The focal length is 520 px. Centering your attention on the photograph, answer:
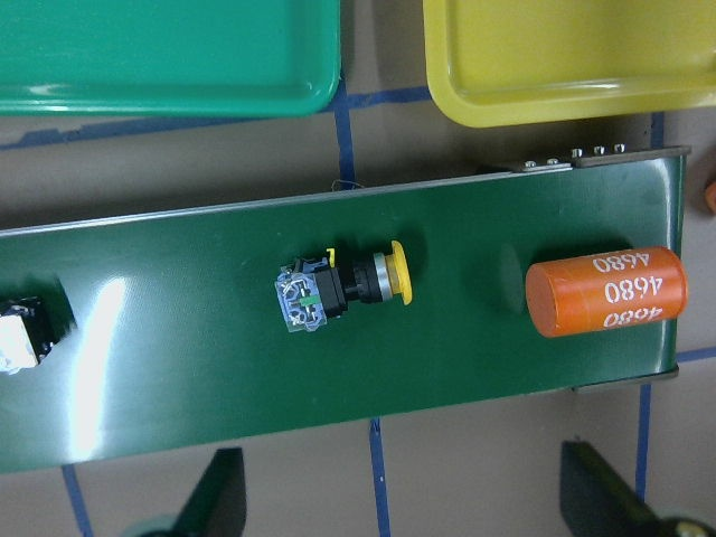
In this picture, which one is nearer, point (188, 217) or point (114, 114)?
point (188, 217)

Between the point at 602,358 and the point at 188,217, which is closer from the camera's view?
the point at 188,217

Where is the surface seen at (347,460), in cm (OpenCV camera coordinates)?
(-1.1, 15.9, 43.1)

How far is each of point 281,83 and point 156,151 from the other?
98 mm

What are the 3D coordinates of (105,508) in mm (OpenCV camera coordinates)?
(-207, 195, 421)

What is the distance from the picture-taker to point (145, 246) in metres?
0.305

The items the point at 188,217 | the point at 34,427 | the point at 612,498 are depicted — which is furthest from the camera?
the point at 34,427

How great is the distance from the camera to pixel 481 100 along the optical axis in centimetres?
35.3

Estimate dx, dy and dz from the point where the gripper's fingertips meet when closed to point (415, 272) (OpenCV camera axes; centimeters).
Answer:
(2.3, -5.5, 16.4)

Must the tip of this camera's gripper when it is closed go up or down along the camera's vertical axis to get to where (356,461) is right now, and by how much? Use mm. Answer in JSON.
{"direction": "down", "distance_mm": 103}

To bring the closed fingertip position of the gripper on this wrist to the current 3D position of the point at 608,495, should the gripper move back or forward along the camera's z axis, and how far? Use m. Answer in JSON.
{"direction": "back", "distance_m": 0.044}

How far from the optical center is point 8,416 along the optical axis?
32.2 cm

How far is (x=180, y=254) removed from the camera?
1.011ft

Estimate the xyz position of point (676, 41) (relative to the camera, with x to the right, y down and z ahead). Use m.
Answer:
(0.228, -0.164, 0.373)

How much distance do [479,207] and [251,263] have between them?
0.143 meters

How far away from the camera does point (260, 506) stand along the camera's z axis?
17.11 inches

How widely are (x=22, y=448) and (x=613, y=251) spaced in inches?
15.64

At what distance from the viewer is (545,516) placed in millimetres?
469

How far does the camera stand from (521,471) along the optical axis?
453 mm

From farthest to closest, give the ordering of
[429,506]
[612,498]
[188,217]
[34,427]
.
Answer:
[429,506] > [34,427] > [188,217] > [612,498]

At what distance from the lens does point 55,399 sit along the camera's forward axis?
0.323 m

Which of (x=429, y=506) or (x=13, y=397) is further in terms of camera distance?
(x=429, y=506)

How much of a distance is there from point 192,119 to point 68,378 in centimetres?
18.5

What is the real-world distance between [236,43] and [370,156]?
4.58 inches

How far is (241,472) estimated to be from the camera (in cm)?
14.1

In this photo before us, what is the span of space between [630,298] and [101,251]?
309mm

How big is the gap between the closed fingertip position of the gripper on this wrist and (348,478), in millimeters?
301
